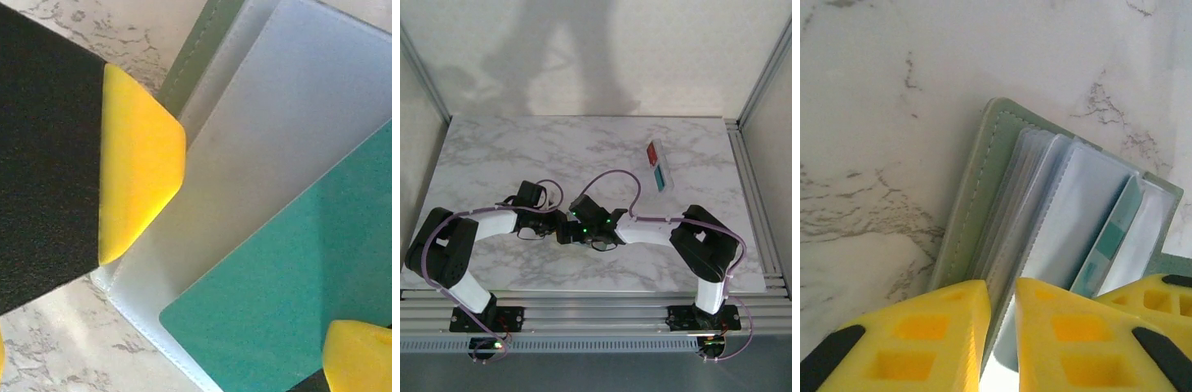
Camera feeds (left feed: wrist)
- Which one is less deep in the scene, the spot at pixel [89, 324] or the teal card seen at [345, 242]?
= teal card seen at [345, 242]
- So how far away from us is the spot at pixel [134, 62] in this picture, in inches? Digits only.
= 5
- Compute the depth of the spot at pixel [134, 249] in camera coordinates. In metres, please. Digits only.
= 0.11
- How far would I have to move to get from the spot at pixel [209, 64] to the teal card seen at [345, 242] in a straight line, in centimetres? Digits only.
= 6
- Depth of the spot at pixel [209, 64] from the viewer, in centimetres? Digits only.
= 11
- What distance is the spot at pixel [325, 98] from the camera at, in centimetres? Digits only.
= 9
